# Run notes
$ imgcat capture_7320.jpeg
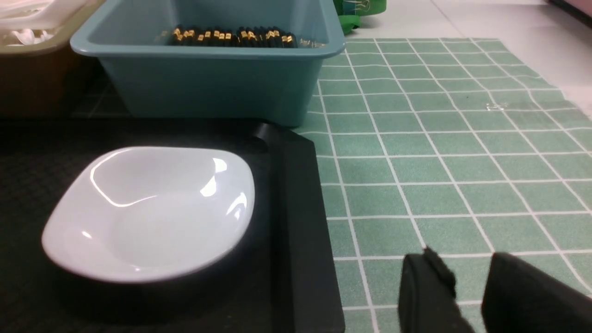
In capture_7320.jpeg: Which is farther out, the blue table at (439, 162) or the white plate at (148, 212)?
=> the blue table
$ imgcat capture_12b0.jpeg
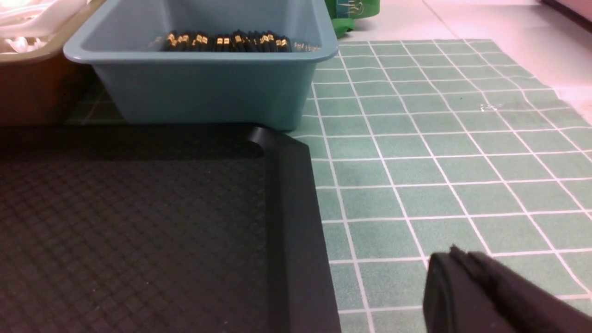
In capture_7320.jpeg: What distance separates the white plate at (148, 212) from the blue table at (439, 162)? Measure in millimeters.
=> ~261 millimeters
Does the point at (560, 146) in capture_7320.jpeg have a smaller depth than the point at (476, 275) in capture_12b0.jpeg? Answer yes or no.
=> no
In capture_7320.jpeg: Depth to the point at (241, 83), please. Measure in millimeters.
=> ~373 millimeters
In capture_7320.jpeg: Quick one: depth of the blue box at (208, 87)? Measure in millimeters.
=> ~377 millimeters
